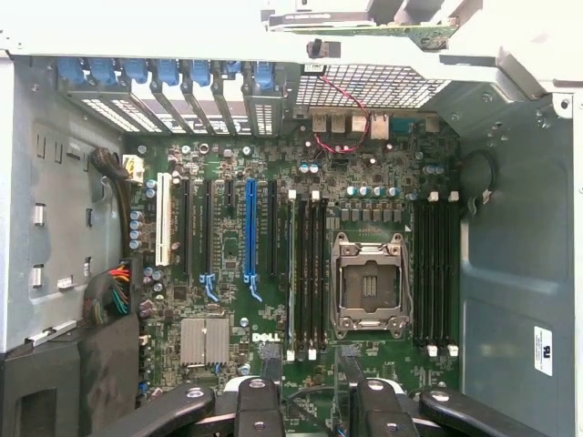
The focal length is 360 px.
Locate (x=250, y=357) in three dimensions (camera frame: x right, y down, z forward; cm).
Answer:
(-3.9, 13.2, 34.9)

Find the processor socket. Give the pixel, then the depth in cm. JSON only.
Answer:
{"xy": [369, 286], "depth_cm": 35.5}

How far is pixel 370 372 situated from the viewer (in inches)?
13.98

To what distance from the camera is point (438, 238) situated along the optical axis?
36.1 cm

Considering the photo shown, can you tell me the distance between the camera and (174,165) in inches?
13.79

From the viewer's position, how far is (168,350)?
344 millimetres

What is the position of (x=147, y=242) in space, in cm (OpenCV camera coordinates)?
(-14.0, 1.9, 34.7)

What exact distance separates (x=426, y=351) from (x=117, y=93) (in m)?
0.34

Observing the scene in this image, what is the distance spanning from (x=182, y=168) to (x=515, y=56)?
28.2 cm

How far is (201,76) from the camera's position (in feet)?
0.77

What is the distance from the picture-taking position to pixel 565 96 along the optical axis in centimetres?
21.5

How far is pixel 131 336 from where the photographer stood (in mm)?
307

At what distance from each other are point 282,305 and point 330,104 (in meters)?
0.20

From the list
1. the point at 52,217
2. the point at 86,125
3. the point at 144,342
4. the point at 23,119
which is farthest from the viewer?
the point at 144,342

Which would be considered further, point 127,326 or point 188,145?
point 188,145

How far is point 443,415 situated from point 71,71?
0.890 feet

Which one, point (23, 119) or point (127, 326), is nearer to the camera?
point (23, 119)

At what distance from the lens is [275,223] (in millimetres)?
350
